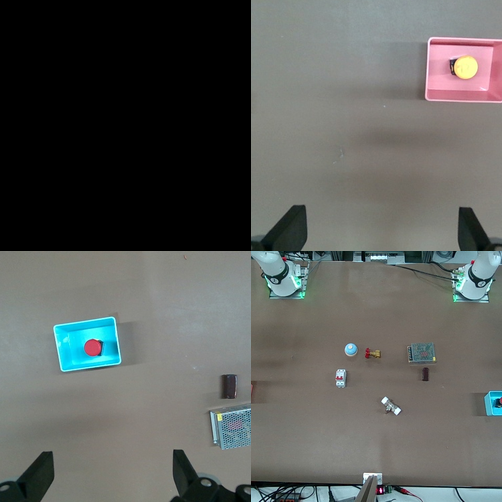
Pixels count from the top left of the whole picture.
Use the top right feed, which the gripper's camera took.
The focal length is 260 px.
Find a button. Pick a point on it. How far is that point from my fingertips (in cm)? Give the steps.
Where the fingertips would meet: pixel (384, 214), depth: about 16.4 cm
Button: pixel (465, 67), depth: about 43.3 cm
Ahead = object depth - fingertip depth = 43.3 - 16.4 = 26.9 cm
Right of the fingertips: about 11.7 cm
Down from the fingertips: about -14.7 cm
Straight-line distance = sqrt(ahead^2 + right^2 + down^2) = sqrt(26.9^2 + 11.7^2 + (-14.7)^2) = 32.8 cm
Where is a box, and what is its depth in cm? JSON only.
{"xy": [467, 96], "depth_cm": 49.1}
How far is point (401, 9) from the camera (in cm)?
48.6
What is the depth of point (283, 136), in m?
0.550
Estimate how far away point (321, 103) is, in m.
0.532
